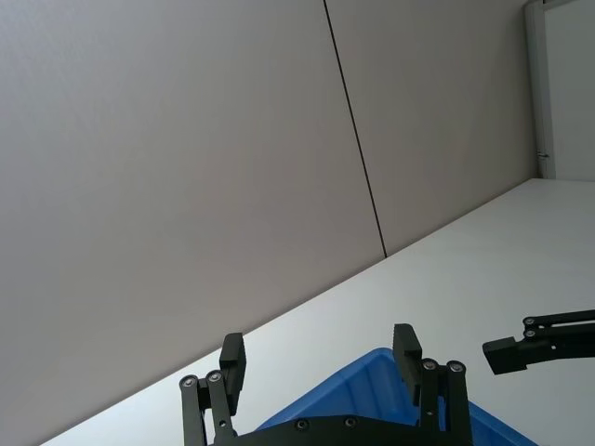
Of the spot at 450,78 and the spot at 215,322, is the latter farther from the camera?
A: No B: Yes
A
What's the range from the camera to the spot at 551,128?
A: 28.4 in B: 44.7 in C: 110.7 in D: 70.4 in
A
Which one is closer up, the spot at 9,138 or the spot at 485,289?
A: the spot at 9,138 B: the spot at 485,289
A
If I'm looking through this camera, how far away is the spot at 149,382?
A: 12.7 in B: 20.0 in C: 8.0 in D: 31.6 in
B
